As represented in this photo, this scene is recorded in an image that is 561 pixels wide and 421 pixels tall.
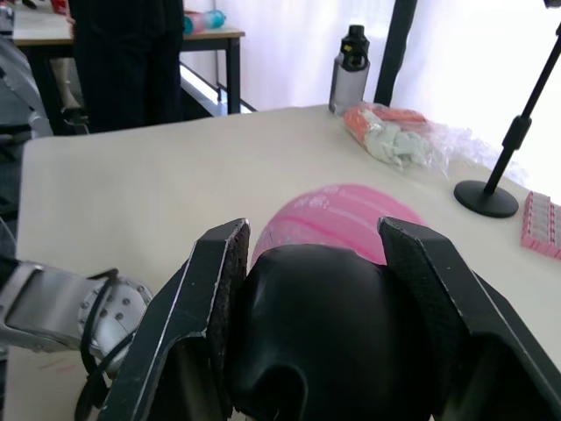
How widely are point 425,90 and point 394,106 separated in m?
0.119

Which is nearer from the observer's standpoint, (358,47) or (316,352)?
(316,352)

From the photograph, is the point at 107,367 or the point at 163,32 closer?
the point at 107,367

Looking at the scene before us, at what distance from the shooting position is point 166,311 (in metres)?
0.060

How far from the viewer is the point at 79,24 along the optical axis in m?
0.969

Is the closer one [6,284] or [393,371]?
[393,371]

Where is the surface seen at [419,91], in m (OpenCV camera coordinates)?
(0.384, -0.318, 0.933)

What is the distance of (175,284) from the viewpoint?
2.53 inches

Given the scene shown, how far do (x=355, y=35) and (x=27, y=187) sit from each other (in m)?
0.722

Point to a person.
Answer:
(131,53)

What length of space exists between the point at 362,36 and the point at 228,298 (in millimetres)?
847

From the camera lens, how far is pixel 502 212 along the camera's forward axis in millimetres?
553

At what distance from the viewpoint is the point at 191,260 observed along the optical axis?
0.069 m

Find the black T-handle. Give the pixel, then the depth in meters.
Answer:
[329, 343], 0.061 meters

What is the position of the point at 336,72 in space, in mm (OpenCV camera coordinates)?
(135, -324, 818)

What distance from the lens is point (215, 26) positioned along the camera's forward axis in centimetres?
143.7

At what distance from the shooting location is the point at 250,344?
0.064 m

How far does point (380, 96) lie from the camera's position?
1.021 meters

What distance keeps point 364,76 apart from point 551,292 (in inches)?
22.99
